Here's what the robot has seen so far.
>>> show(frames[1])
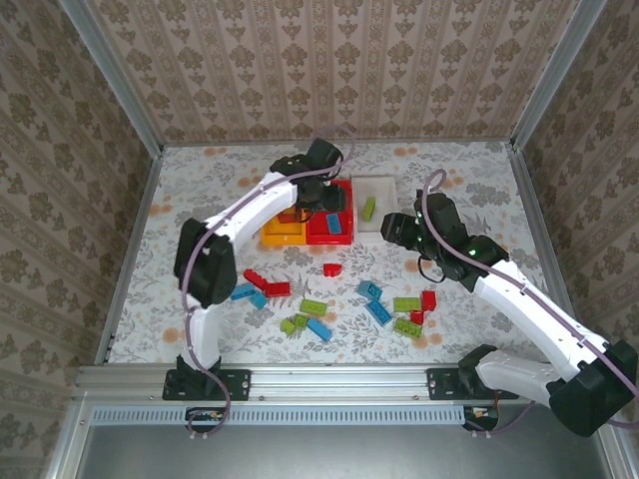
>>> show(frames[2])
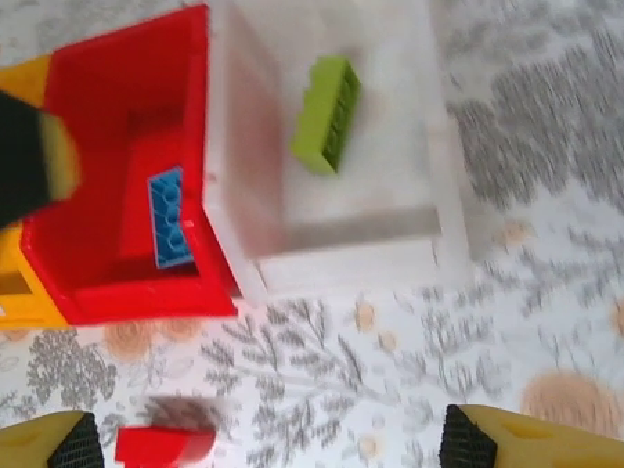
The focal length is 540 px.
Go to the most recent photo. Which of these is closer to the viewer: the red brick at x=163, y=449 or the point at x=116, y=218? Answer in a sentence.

Looking at the red brick at x=163, y=449 and the point at x=116, y=218, what sits nearer the lens is the red brick at x=163, y=449.

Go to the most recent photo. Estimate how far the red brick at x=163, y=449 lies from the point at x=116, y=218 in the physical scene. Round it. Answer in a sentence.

The distance from the point at x=116, y=218 to the red brick at x=163, y=449 is 17 cm.

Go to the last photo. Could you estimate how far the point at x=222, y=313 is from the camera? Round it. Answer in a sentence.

The range from the camera to the point at x=222, y=313 is 30 cm.

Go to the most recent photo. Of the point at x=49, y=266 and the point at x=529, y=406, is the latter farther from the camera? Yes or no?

no

